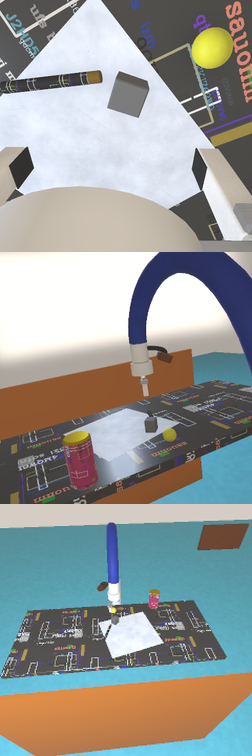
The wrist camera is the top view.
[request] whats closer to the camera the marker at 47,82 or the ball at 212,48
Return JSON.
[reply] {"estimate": "ball"}
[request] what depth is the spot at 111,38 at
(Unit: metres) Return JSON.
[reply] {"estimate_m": 0.210}
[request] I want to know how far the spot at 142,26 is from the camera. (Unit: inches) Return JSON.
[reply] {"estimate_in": 8.0}
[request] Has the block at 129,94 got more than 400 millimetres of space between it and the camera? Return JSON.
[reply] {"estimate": false}
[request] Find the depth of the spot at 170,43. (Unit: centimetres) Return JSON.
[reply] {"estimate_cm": 20.9}
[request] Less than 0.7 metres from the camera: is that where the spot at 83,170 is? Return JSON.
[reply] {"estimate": true}
